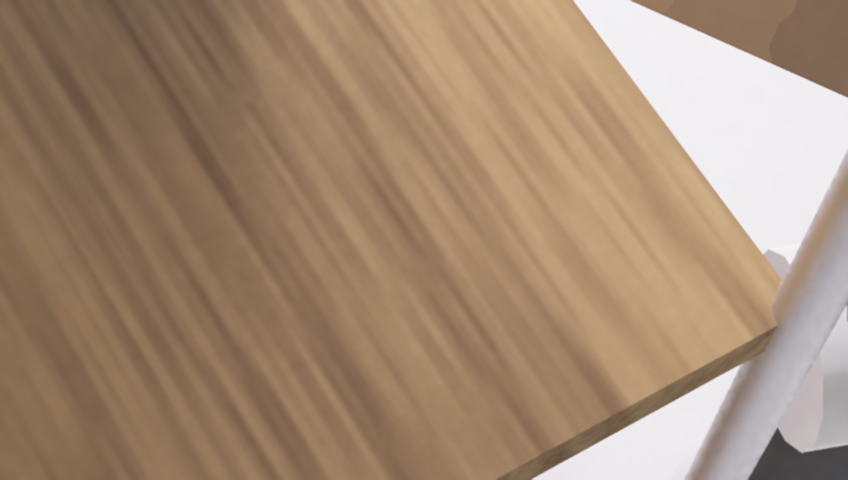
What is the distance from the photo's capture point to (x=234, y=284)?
503 mm

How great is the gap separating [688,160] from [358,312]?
95 millimetres

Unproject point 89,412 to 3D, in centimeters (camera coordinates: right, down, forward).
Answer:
(-7.8, 4.0, 48.5)

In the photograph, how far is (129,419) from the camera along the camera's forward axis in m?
0.485

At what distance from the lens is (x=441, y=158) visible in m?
0.524

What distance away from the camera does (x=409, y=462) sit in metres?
0.485

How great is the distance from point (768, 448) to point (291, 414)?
0.239 metres

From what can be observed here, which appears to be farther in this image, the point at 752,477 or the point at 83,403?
the point at 752,477

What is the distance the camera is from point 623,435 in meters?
0.815

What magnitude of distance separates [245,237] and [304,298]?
0.022 m

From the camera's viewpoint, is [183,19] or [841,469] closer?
[183,19]

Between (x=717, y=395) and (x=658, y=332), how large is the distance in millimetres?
328

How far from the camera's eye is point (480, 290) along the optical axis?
0.508 m

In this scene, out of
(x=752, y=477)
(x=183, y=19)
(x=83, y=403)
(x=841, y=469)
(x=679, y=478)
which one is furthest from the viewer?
(x=679, y=478)

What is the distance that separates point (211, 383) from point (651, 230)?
0.116 metres

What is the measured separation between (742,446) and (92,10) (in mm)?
209

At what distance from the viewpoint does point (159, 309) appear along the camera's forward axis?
49.9 cm

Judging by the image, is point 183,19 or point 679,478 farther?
point 679,478

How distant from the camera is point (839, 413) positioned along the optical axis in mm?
593

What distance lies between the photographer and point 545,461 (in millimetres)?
495

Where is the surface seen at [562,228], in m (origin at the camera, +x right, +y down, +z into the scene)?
(0.034, -0.003, 0.518)

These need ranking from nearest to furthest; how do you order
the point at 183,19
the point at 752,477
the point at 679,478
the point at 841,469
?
1. the point at 183,19
2. the point at 841,469
3. the point at 752,477
4. the point at 679,478

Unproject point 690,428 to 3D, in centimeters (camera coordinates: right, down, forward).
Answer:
(10.4, 7.4, 81.9)
